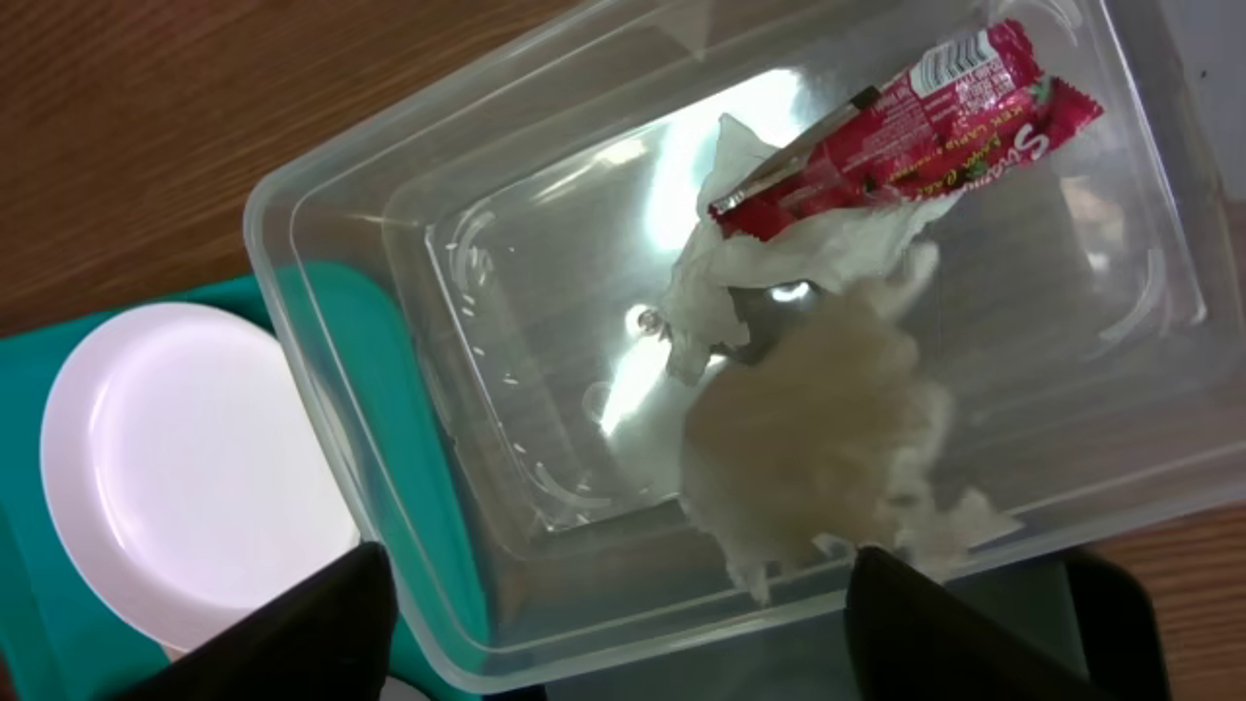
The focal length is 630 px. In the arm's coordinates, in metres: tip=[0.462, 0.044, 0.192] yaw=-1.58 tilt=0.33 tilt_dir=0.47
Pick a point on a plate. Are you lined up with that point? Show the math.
Plate: pixel (201, 516)
Spot straight below the gripper: (685, 369)
Gap right in the image ≈ -0.260 m
Gap up in the image ≈ -0.093 m
Image right, in the arm's axes = (cos(yaw), sin(yaw)) = (cos(-1.58), sin(-1.58)) = (-0.009, -1.000)
Image up, in the arm's axes = (-sin(yaw), cos(yaw)) = (1.000, -0.009)
Move = gap right * image right + gap up * image up = -0.260 * (-0.009, -1.000) + (-0.093) * (1.000, -0.009) = (-0.091, 0.261) m
Target = tip + move = (0.462, 0.044) + (-0.091, 0.261) = (0.371, 0.305) m
Length of the move = sqrt((-0.091)^2 + 0.261^2) = 0.276 m
Lined up (within 0.02 m)? 0.276 >= 0.02, so no
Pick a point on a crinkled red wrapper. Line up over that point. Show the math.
Crinkled red wrapper: pixel (970, 115)
Spot straight below the gripper: (685, 369)
Gap right in the image ≈ 0.101 m
Gap up in the image ≈ 0.100 m
Image right, in the arm's axes = (cos(yaw), sin(yaw)) = (cos(-1.58), sin(-1.58)) = (-0.009, -1.000)
Image up, in the arm's axes = (-sin(yaw), cos(yaw)) = (1.000, -0.009)
Move = gap right * image right + gap up * image up = 0.101 * (-0.009, -1.000) + 0.100 * (1.000, -0.009) = (0.099, -0.102) m
Target = tip + move = (0.462, 0.044) + (0.099, -0.102) = (0.561, -0.058) m
Length of the move = sqrt(0.099^2 + (-0.102)^2) = 0.142 m
Lined up before the move (within 0.02 m)? 0.142 >= 0.02, so no
